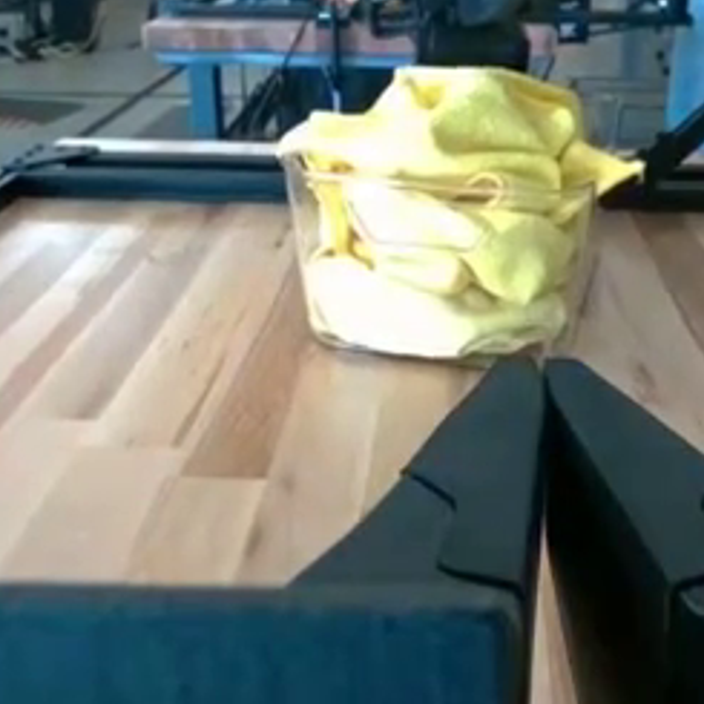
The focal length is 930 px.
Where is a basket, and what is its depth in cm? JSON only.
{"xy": [441, 262], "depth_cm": 48.5}
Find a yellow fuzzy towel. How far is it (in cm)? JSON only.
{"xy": [452, 176], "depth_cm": 47.8}
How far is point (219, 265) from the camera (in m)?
0.635
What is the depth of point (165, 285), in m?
0.601
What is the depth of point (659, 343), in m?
0.542
